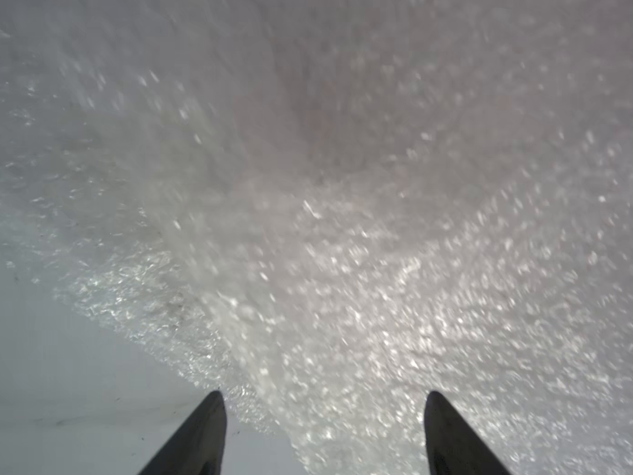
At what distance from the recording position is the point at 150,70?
0.115m

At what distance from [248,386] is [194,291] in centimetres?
6.1

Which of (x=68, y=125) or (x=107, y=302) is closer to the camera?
(x=68, y=125)

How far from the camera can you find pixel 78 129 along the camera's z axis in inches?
4.82

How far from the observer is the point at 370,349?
0.164 m

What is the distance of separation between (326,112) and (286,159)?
24mm

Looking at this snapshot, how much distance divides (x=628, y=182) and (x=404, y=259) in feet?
0.335

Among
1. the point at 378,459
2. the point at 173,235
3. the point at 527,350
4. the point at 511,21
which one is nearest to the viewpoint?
the point at 511,21

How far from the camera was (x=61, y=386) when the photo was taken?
17.2 cm

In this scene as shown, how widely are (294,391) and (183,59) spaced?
0.518 ft

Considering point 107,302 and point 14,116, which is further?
point 107,302

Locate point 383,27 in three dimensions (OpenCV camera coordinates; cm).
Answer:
(2.4, -7.1, 10.9)

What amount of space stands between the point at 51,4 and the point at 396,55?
0.120 m

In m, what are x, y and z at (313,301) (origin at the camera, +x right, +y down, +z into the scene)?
(-0.001, 0.029, 0.152)

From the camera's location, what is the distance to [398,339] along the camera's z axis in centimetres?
16.2

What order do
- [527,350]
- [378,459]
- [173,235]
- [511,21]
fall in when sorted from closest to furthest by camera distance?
[511,21] < [173,235] < [527,350] < [378,459]

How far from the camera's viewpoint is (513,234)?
0.137 m

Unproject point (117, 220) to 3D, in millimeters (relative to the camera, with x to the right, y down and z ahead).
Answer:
(-85, -7, 136)

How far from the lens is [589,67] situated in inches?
4.42

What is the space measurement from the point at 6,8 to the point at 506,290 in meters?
0.225

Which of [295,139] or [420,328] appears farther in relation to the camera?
[420,328]

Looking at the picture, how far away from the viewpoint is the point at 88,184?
0.130 meters

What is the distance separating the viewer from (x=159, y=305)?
0.153 meters
